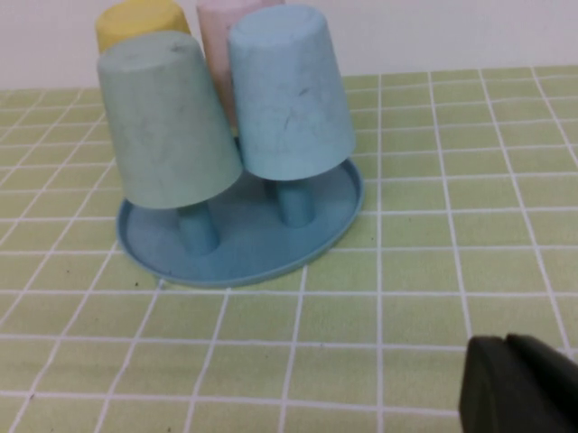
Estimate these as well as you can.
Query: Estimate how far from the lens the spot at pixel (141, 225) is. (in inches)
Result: 16.8
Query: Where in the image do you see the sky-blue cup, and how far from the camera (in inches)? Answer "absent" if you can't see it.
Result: (287, 95), 12.1 in
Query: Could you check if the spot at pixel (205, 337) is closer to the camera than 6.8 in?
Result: No.
